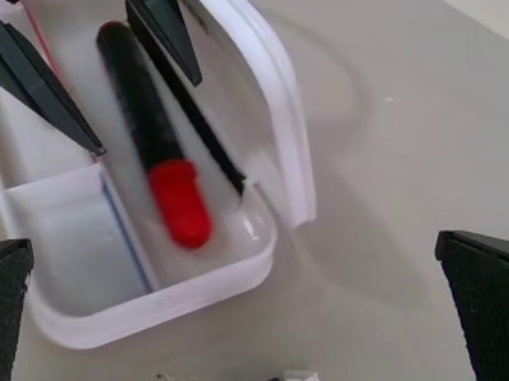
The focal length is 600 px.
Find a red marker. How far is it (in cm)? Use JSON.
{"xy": [172, 176], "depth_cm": 22.5}
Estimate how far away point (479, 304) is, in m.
0.09
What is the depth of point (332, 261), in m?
0.22
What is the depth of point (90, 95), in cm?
27.5
